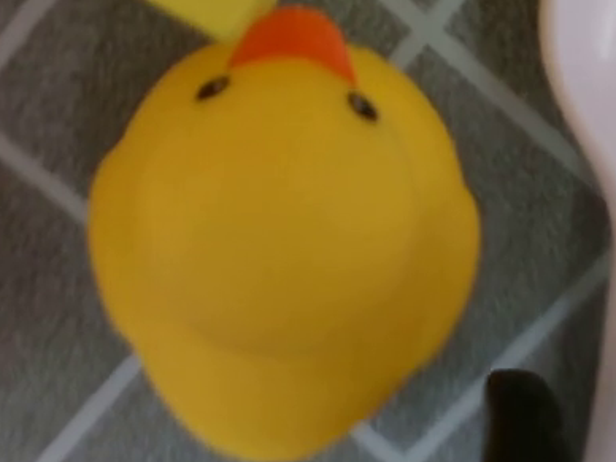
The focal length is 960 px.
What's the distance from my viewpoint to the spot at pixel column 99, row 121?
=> 13.2 centimetres
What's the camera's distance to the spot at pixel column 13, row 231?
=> 13.8 centimetres
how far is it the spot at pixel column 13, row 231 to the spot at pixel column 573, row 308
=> 8.0 centimetres
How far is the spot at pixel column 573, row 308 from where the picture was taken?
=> 13.4 centimetres
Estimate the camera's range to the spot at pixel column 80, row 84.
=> 13.1 centimetres
